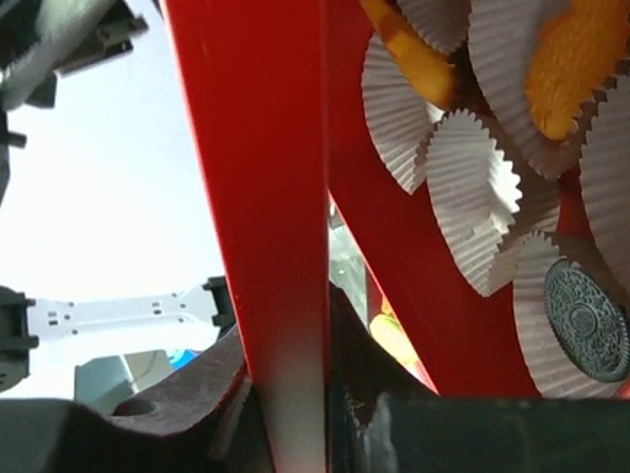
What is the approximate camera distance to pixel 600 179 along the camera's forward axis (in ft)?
0.545

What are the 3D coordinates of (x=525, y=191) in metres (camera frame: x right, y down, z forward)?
(0.082, -0.018, 0.221)

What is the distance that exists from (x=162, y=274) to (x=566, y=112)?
0.920m

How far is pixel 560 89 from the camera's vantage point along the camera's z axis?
7.17 inches

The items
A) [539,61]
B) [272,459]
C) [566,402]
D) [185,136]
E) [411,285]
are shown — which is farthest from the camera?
[185,136]

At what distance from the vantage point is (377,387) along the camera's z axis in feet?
0.267

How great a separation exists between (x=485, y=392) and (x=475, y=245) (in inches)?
2.66

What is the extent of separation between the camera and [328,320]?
3.18 inches

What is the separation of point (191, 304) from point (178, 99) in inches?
12.33

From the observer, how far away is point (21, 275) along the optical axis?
0.919m

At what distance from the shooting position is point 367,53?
11.28 inches

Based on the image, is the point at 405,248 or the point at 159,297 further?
the point at 159,297

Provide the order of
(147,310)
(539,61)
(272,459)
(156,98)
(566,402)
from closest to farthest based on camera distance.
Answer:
(566,402) → (272,459) → (539,61) → (147,310) → (156,98)

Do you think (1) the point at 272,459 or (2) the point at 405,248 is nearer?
(1) the point at 272,459

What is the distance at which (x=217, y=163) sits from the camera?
0.062m

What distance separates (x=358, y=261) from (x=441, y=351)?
0.291 meters

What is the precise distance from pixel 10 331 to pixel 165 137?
0.380 m

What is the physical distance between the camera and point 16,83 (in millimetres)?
255

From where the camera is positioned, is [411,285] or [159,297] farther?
[159,297]

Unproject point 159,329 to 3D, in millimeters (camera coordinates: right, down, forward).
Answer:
(-168, 101, 624)

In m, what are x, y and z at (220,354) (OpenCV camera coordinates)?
(-0.016, 0.020, 0.096)

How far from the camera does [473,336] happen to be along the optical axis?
0.236m

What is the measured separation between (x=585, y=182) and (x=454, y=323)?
0.094 m
